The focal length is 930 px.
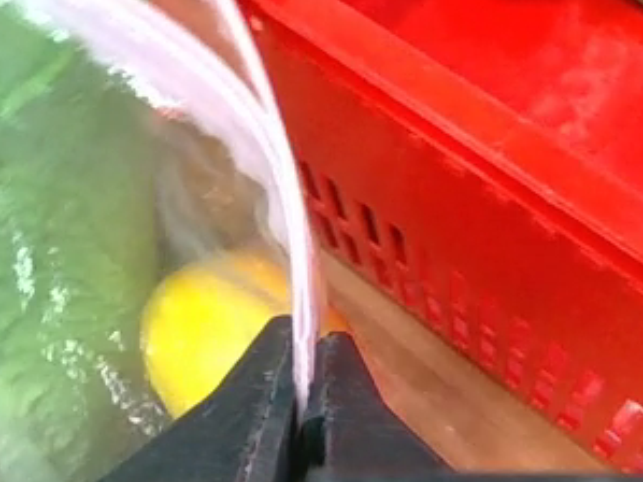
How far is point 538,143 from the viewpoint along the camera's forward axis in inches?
8.24

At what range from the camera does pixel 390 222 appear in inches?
13.55

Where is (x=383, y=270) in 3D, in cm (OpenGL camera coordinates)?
(2.9, -1.3, -41.9)

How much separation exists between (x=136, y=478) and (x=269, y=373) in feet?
0.112

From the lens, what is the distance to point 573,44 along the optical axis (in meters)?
0.506

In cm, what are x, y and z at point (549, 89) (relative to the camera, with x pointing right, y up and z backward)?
(12.3, 8.2, -49.3)

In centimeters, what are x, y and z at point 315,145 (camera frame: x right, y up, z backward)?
(-0.2, 3.5, -33.6)

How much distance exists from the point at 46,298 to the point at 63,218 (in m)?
0.017

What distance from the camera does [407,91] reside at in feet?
0.726

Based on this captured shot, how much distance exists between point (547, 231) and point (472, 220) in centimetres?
3.5

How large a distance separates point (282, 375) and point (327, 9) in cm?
14.0

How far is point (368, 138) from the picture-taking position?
0.963ft

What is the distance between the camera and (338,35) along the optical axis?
23.1 centimetres

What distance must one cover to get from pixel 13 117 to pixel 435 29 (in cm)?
36.1

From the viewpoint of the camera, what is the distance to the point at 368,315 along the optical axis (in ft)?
1.467

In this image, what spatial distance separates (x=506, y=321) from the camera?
1.104ft

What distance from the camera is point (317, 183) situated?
14.66 inches
